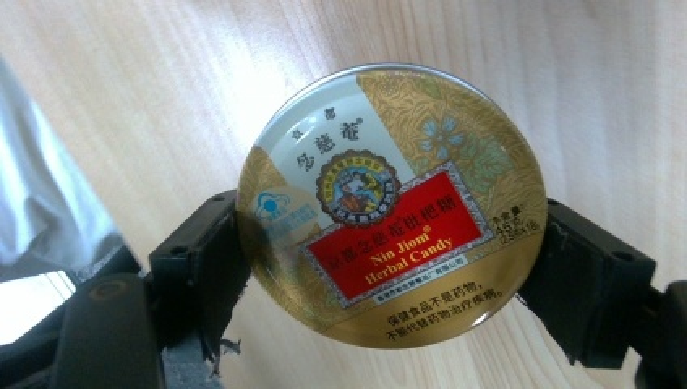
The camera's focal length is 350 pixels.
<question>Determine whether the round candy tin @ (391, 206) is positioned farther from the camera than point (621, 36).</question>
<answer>No.</answer>
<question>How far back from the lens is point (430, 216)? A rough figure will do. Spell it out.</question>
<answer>Seventy-seven millimetres.</answer>
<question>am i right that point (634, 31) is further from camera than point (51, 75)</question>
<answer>No.</answer>
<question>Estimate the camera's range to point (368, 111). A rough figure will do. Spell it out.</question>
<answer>Seventy-one millimetres.</answer>
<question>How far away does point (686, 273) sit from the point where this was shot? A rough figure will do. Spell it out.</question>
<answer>One hundred eighty-four millimetres.</answer>
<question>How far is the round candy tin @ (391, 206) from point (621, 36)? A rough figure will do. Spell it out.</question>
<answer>One hundred forty millimetres.</answer>
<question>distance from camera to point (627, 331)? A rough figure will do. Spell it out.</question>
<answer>Sixty-eight millimetres.</answer>
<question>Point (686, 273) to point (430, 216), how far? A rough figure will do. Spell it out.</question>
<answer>One hundred ninety-six millimetres.</answer>
